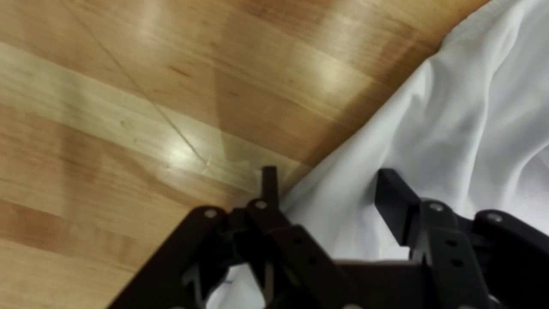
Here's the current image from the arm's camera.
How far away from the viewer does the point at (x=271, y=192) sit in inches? ~5.5 inches.
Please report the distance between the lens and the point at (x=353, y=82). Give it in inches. ~6.0 inches.
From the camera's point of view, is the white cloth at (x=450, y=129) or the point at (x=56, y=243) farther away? The point at (x=56, y=243).
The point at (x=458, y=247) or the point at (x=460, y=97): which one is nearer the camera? The point at (x=458, y=247).
